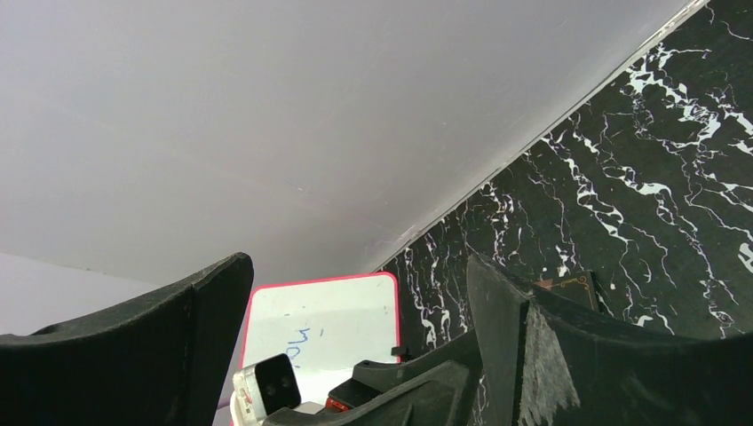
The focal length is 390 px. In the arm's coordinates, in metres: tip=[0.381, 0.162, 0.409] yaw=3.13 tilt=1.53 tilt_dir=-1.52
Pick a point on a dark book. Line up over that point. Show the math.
Dark book: pixel (568, 287)
Spot straight below the gripper: (730, 383)
Error right in the image: about -0.104 m
Error up in the image: about 0.128 m
Image right, in the arm's axes = (cos(yaw), sin(yaw)) = (cos(3.13), sin(3.13)) = (-1.000, 0.012)
Image up, in the arm's axes = (-sin(yaw), cos(yaw)) = (-0.012, -1.000)
Move = error right * image right + error up * image up = -0.104 * (-1.000, 0.012) + 0.128 * (-0.012, -1.000) = (0.102, -0.129) m
New position = tip + move = (0.381, 0.162) + (0.102, -0.129) = (0.483, 0.033) m
Length of the move = sqrt(0.102^2 + (-0.129)^2) = 0.164 m
Lined up before moving (within 0.02 m)? 0.164 >= 0.02, so no
